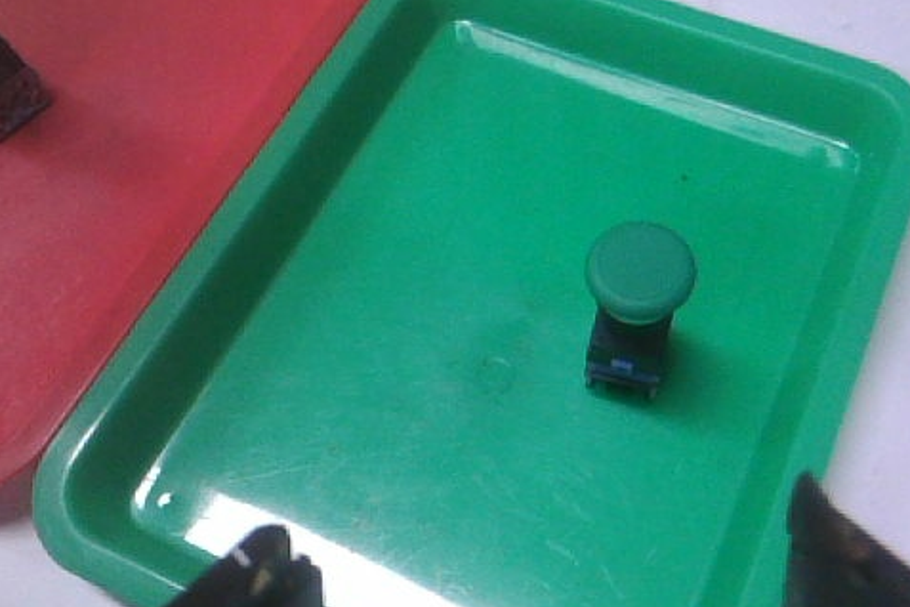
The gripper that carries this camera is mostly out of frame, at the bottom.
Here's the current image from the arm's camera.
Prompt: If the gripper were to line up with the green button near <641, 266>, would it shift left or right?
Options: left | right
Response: right

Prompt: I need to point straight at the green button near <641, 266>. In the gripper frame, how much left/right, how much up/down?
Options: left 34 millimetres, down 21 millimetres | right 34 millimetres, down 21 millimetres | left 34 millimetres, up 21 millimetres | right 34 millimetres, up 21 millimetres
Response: right 34 millimetres, down 21 millimetres

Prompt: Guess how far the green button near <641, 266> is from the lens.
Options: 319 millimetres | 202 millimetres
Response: 319 millimetres

